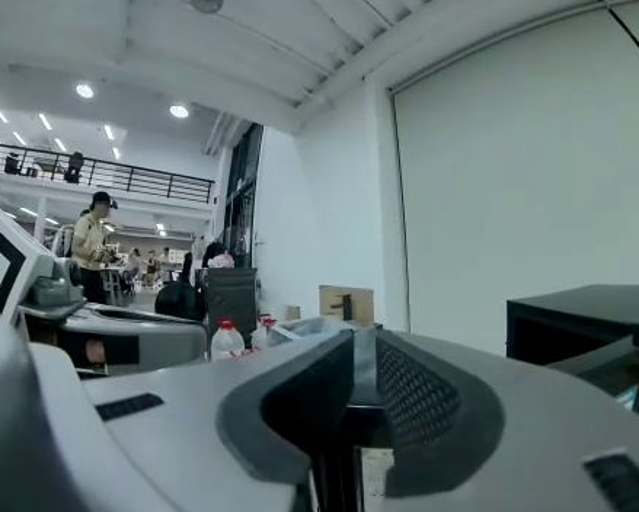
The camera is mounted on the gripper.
closer to camera: the surface at [447, 61] or the surface at [284, 274]?
The surface at [447, 61]
Quick one: depth of the surface at [418, 35]? [cm] A rough figure will do.
97 cm
How far away from the viewer does the surface at [245, 297] sit? [cm] A rough figure will do.
230 cm
Which is farther away in this picture, the surface at [478, 291] or the surface at [435, 214]?
The surface at [435, 214]
Distance between the surface at [284, 274] and the surface at [418, 35] please
[cm] A rough figure will do.
246 cm
